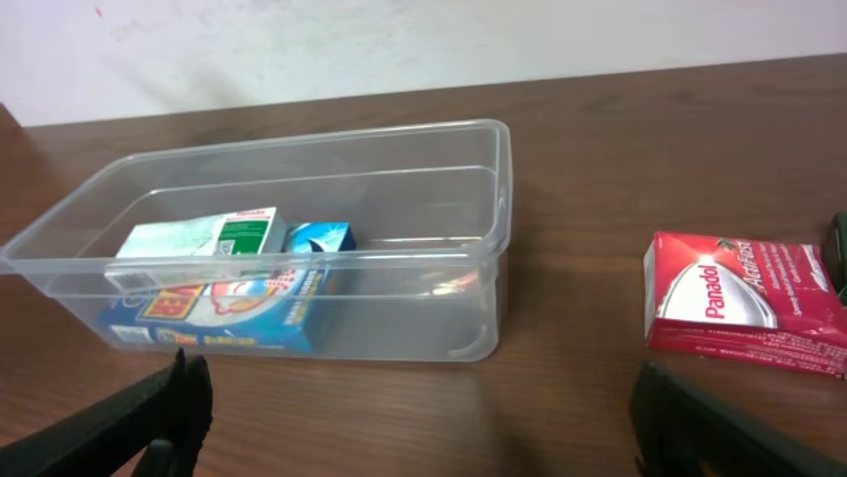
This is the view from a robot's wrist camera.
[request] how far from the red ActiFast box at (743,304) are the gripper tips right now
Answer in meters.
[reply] 0.206 m from the fingertips.
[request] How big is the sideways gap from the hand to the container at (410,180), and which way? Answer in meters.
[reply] Estimate: 0.008 m left.
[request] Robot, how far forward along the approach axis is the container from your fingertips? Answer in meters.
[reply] 0.231 m from the fingertips.
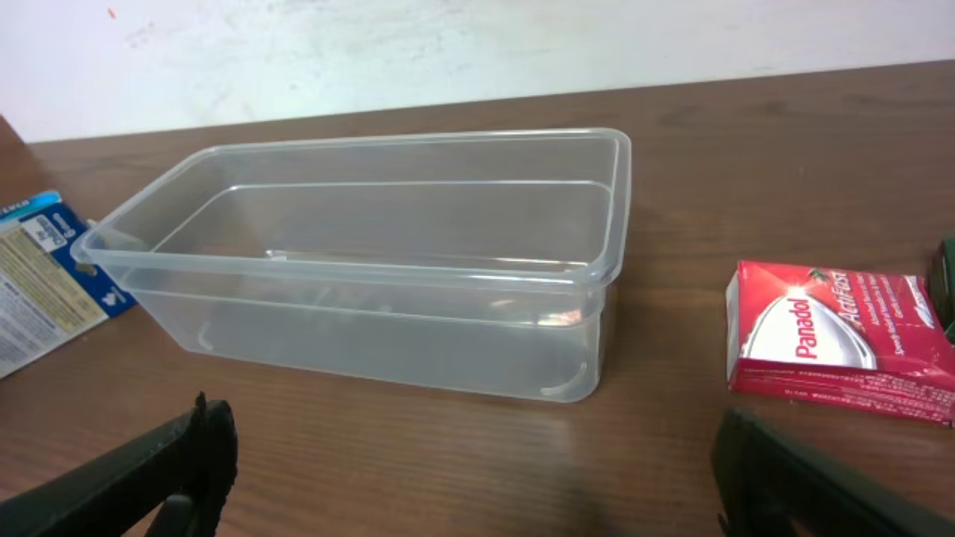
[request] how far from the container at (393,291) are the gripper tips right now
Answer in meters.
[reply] 0.125 m from the fingertips.
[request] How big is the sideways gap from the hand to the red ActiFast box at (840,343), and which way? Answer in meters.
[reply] Estimate: 0.166 m right.
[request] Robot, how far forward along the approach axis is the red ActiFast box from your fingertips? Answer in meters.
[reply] 0.112 m from the fingertips.
